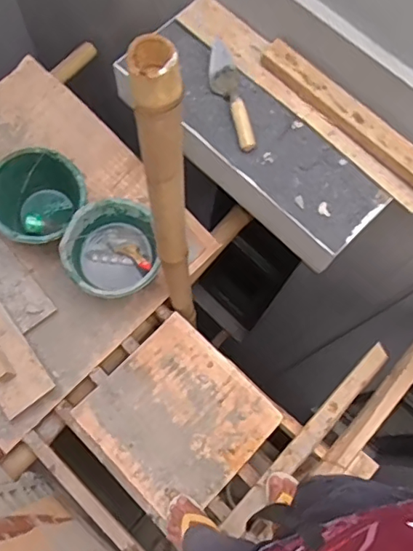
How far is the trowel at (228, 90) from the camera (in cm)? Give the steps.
Endpoints: (216, 38), (244, 152)
Actual size ~ 27.4 cm
Size in the image = sqrt((244 - 216)**2 + (152 - 38)**2) = 117 px
Focal length ~ 520 px
Depth = focal length * actual size / size in the image = 520 * 27.4 / 117 = 121.8 cm
